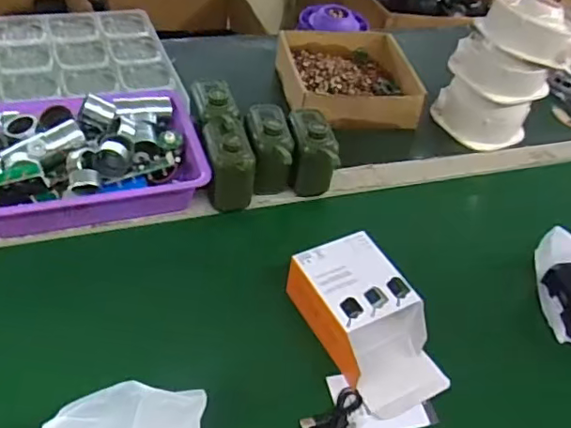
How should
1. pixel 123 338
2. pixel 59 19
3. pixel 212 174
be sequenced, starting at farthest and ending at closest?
pixel 59 19, pixel 123 338, pixel 212 174

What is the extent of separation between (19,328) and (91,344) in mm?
108

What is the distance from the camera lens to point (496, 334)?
2.660ft

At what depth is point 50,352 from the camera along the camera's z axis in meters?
0.835

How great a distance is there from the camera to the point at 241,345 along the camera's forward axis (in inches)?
36.71

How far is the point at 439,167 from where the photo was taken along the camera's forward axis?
0.867 meters

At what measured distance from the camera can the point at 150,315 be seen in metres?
0.916

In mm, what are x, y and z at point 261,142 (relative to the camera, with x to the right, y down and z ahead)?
(-30, -90, 707)

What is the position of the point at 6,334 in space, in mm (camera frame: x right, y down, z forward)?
(-394, 170, 800)

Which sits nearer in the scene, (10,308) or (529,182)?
(10,308)

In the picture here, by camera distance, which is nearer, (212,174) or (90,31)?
(212,174)

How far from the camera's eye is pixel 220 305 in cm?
94.4

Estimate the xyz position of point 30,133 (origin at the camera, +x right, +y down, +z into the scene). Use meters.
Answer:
(-0.300, -0.095, 0.668)

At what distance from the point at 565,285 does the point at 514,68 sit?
340 millimetres

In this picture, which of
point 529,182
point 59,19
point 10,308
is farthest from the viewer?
point 529,182

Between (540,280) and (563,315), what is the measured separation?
56 mm

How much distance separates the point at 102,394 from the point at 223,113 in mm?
392

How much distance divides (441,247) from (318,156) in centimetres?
29.4

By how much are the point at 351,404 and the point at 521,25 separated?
0.567 metres

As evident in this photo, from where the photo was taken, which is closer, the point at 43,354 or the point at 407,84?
the point at 43,354

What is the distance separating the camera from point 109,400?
1.555ft

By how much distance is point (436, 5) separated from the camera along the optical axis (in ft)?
4.595

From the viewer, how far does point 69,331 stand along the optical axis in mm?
850
